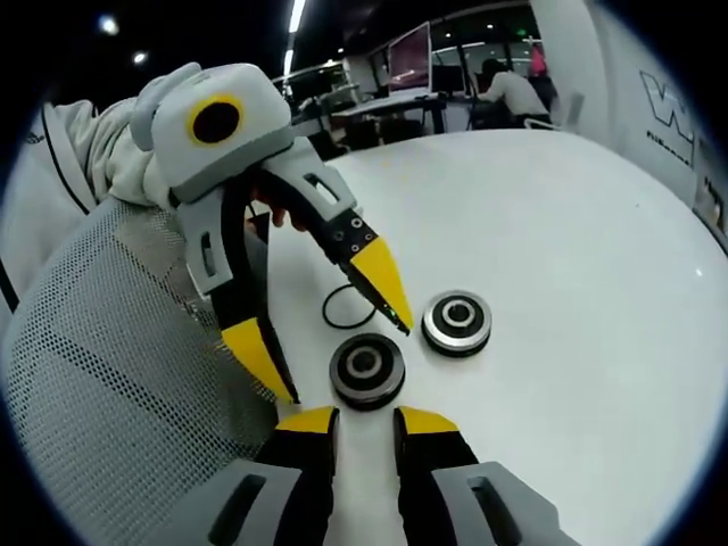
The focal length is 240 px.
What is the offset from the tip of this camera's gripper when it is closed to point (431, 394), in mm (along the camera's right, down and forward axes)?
(33, -2, -1)

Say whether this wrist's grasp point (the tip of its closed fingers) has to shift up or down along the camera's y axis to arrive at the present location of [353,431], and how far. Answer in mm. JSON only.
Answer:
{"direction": "down", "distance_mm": 19}

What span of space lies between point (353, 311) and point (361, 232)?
77mm

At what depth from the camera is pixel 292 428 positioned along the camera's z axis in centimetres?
8.1

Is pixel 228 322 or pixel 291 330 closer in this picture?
pixel 228 322

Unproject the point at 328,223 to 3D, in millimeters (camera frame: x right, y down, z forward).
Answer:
(-19, -33, 116)

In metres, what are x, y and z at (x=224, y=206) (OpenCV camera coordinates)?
(-0.081, -0.047, 0.114)

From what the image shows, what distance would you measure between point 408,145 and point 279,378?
543 mm

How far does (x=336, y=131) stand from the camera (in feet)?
10.525

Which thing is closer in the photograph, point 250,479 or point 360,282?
point 250,479

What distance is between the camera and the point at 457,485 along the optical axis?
0.043m

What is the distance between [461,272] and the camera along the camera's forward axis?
0.182m

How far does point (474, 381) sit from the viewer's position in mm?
123

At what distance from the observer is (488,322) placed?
0.417ft

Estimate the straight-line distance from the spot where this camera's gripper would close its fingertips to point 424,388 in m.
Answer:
0.030

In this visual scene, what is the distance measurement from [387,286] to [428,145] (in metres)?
0.483

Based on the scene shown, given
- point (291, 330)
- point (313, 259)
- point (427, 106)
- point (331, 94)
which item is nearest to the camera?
point (291, 330)

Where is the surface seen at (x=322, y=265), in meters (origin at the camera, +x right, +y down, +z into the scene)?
(-0.042, -0.022, 0.225)

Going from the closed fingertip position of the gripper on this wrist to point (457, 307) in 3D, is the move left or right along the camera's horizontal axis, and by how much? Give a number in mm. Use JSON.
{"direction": "right", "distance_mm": 50}

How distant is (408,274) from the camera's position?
0.193m

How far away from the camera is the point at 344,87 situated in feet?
9.330

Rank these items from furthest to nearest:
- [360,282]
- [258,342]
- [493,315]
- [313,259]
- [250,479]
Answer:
[313,259]
[493,315]
[360,282]
[258,342]
[250,479]

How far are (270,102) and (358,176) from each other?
30.9 cm

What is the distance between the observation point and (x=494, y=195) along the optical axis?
258 millimetres

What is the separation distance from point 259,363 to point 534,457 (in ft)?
0.496

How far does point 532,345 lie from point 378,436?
4.38 inches
